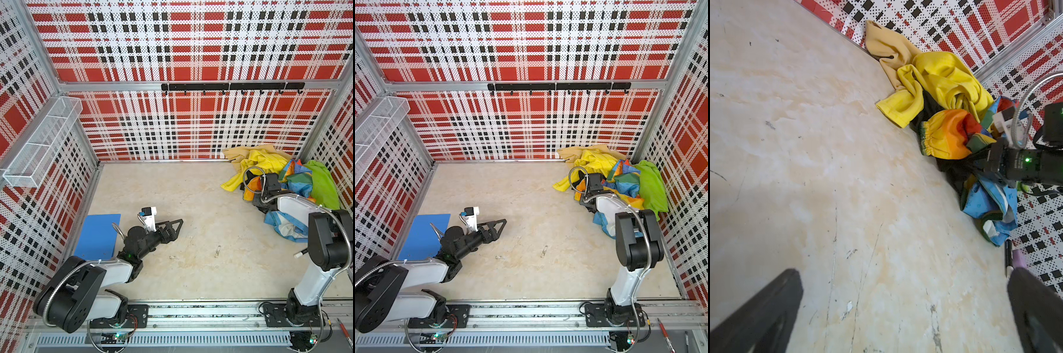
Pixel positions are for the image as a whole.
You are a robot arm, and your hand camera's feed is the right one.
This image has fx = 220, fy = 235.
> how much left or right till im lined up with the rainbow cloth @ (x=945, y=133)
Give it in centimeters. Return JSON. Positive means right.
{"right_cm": 9.6}
